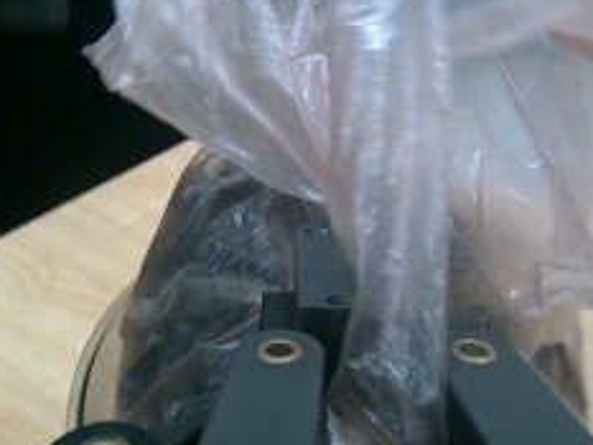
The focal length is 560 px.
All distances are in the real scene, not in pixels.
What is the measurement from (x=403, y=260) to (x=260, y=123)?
0.05 meters

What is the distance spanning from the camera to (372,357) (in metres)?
0.07

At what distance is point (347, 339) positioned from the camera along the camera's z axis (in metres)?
0.08

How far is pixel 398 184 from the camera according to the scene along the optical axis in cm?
8.4

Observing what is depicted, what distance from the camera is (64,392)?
13.63 inches

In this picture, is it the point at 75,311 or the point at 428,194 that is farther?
the point at 75,311

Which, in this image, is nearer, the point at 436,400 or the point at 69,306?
the point at 436,400

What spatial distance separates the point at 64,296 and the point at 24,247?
0.09 meters

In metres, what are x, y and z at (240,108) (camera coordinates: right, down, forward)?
(-0.012, -0.025, 0.120)

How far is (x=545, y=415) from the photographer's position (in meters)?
0.06

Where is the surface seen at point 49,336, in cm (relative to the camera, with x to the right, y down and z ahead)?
(-17.3, 8.1, 38.8)

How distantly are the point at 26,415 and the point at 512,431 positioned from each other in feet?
1.13

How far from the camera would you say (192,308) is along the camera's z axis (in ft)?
0.42

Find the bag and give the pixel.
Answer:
(398, 115)

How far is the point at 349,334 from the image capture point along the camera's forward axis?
3.09 inches

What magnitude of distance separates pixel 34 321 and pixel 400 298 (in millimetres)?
389

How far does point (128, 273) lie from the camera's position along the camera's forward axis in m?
0.44

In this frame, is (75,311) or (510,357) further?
(75,311)
